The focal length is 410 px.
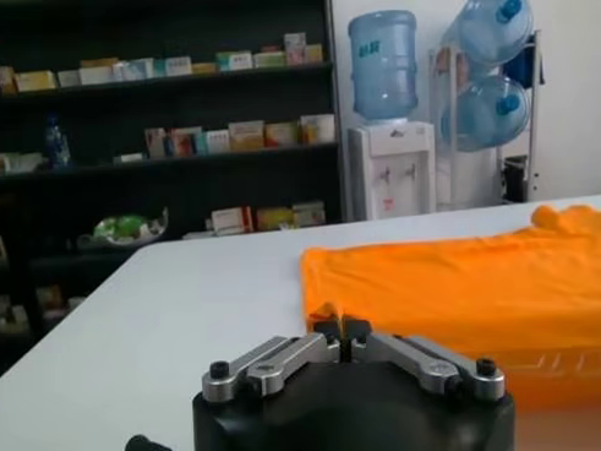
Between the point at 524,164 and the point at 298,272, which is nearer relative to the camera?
the point at 298,272

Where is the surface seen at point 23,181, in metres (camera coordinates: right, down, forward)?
(-1.268, -0.198, 1.896)

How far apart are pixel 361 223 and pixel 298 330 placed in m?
0.325

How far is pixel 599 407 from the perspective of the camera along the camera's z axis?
0.246 m

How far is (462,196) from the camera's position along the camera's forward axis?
199.0cm

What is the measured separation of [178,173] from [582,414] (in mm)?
1861

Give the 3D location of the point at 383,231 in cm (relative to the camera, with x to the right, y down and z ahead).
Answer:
(13.0, 0.9, 62.6)

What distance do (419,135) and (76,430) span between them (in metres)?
1.475

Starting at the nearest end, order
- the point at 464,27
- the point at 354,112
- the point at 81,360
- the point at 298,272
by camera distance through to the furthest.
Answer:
1. the point at 81,360
2. the point at 298,272
3. the point at 464,27
4. the point at 354,112

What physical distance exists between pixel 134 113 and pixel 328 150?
2.922 ft

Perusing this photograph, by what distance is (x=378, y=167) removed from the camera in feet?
5.162

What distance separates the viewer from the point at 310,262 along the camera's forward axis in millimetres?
521

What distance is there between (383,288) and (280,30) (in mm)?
1601

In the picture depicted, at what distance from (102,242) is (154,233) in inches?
8.41

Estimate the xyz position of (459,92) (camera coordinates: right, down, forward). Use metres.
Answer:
(0.643, -0.534, 1.604)

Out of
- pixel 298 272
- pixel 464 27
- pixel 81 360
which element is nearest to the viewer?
pixel 81 360

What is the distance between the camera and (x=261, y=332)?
38.7 cm

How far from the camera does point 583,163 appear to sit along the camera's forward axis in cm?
197.4

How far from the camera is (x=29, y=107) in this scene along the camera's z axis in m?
1.815

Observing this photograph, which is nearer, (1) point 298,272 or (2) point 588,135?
(1) point 298,272

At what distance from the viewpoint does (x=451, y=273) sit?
1.501ft

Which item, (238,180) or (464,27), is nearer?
(464,27)

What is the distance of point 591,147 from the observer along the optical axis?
195.1 cm
